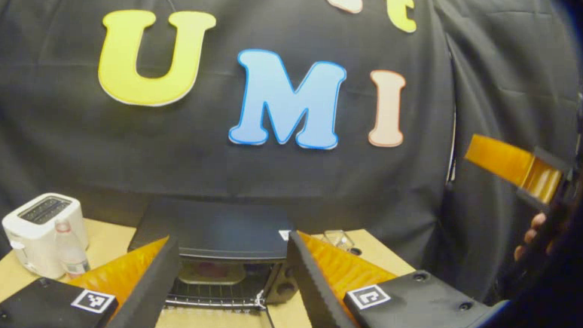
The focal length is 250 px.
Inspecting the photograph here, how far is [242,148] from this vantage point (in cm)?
69.3

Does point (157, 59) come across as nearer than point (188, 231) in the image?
No

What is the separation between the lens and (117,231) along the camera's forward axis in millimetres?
585

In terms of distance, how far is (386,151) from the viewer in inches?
35.06

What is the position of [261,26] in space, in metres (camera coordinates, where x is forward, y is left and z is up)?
(0.636, 0.069, 0.486)

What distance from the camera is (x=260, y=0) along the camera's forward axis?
1.998ft

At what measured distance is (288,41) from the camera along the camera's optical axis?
0.68 metres

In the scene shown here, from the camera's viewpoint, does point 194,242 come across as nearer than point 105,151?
Yes

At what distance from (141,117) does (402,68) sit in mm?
993

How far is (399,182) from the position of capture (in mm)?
966

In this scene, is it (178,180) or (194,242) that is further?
(178,180)

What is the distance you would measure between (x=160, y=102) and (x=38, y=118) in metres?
0.44

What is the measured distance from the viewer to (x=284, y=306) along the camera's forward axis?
0.48m

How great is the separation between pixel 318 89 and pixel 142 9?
63.8 centimetres

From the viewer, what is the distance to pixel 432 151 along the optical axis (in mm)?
1001

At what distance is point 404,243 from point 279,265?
902 mm

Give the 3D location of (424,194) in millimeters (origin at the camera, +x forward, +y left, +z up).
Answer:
(1061, -673, -193)

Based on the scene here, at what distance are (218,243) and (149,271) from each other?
348mm

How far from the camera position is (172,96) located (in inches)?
22.71

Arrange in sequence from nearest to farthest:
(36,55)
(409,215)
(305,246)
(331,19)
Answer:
(305,246)
(36,55)
(331,19)
(409,215)

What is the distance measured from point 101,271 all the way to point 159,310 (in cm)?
3.7

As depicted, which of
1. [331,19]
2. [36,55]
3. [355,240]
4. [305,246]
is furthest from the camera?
[355,240]

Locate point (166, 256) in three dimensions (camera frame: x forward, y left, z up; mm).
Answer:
(114, 66, -63)
